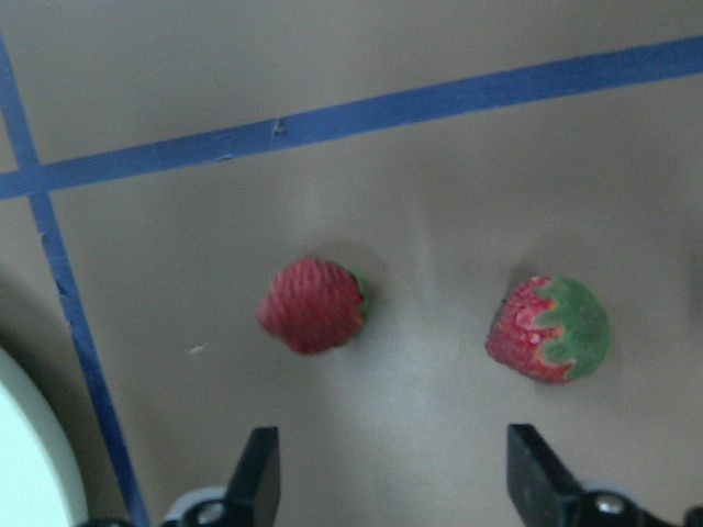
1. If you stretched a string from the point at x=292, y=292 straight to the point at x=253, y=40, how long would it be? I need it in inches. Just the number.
3.4
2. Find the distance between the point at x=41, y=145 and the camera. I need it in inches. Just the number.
7.8
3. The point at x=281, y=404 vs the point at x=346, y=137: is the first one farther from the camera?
Yes
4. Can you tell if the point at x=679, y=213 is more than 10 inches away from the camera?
No
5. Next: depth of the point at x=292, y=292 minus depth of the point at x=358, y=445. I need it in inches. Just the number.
-1.1
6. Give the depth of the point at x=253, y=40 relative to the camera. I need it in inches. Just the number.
6.7
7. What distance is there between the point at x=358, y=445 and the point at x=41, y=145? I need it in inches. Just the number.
6.7
